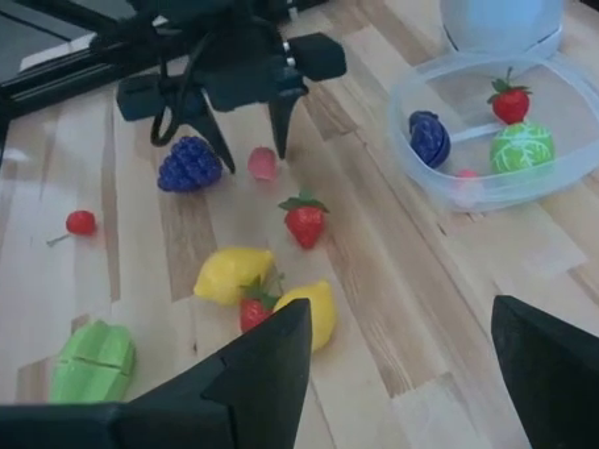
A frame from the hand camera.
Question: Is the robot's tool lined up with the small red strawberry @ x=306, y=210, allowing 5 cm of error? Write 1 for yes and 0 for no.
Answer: 0

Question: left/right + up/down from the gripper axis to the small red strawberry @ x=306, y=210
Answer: left 5.7 cm / down 4.5 cm

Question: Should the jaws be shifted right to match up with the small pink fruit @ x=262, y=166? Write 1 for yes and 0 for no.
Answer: 0

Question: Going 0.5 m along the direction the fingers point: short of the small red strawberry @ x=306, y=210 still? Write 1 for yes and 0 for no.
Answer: 0

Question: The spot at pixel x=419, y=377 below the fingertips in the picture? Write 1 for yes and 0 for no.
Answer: 1

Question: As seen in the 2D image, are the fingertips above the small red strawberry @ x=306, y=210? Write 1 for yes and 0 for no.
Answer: 0

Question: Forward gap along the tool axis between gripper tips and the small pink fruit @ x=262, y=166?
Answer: 31.6 cm

